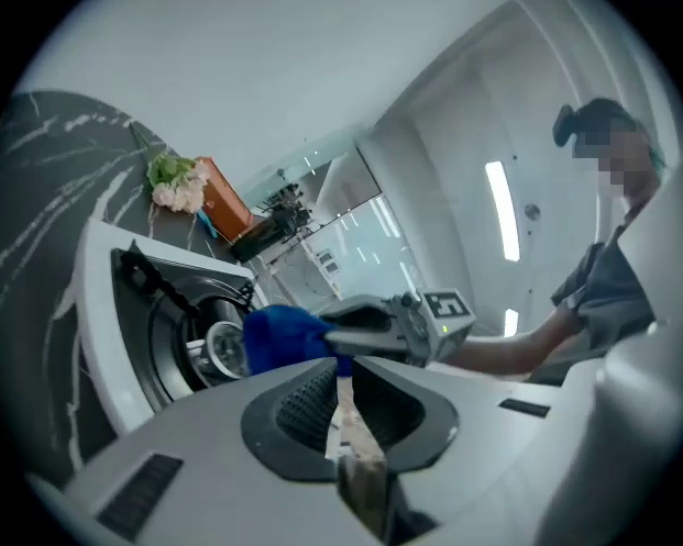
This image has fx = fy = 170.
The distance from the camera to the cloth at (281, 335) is 14.5 cm.
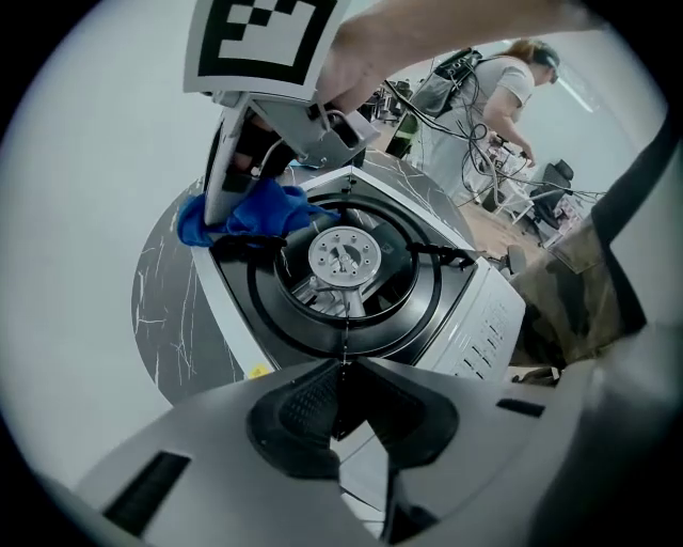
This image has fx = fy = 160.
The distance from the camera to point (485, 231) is 146.5 cm.
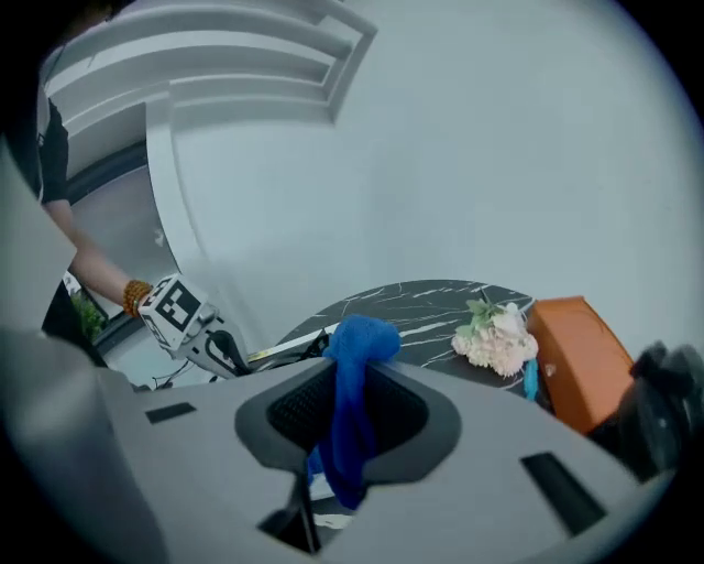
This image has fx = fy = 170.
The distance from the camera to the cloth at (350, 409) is 9.4 cm.
